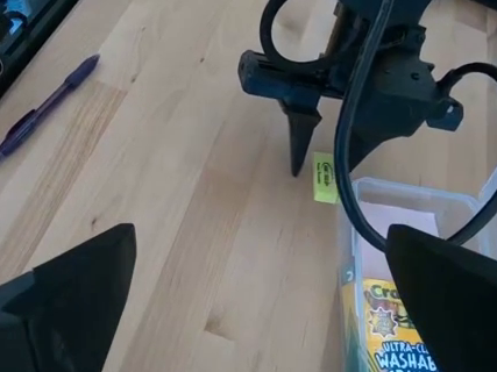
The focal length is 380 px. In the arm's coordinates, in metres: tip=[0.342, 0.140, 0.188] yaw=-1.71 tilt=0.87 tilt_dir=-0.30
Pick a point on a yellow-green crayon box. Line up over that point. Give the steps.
Yellow-green crayon box: pixel (395, 338)
Going straight down, the gripper lands at: (180, 334)
Offset right in the image ~ 0.150 m
Offset up in the image ~ -0.004 m
Image right, in the arm's axes = (cos(yaw), sin(yaw)) = (cos(-1.71), sin(-1.71)) = (-0.139, -0.990)
Image up, in the arm's axes = (-sin(yaw), cos(yaw)) = (0.990, -0.139)
Move = offset right * image right + offset up * image up = 0.150 * (-0.139, -0.990) + (-0.004) * (0.990, -0.139) = (-0.025, -0.148) m
New position = tip + move = (0.342, 0.140) + (-0.025, -0.148) = (0.317, -0.008) m
Length of the move = sqrt((-0.025)**2 + (-0.148)**2) = 0.150 m
Lined up to begin with (within 0.02 m)? 0.150 >= 0.02, so no
